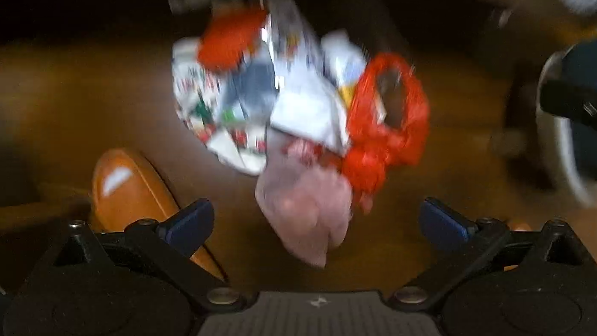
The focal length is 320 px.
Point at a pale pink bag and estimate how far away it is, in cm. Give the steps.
Pixel: (308, 208)
Edge pixels: (255, 192), (348, 226)
Apparent size = sqrt((348 - 255)**2 + (226 - 192)**2) = 99 px
Real size ~ 12.4 cm
Depth = focal length * real size / apparent size = 320 * 12.4 / 99 = 40.1 cm
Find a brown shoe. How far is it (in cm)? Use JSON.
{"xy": [129, 195], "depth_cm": 34.9}
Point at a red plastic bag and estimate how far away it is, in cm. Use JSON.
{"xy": [385, 118], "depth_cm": 40.5}
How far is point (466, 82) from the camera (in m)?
0.501
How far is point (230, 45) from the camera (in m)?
0.359
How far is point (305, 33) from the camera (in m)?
0.421
